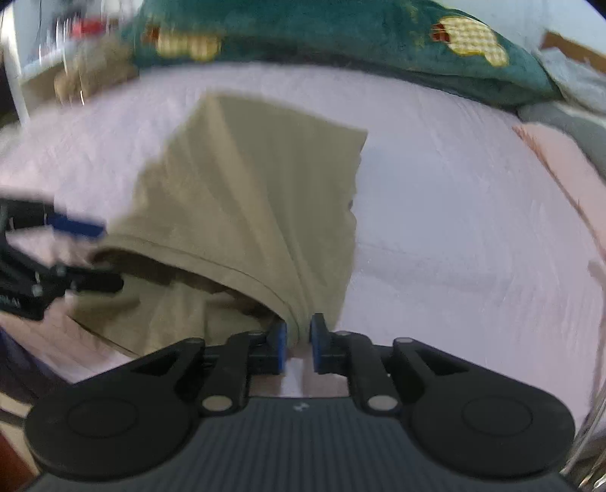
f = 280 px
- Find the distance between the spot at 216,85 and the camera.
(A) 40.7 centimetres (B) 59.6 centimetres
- B
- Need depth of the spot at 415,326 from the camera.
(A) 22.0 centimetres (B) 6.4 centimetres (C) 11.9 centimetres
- A
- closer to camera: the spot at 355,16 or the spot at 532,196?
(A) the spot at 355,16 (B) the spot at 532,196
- B
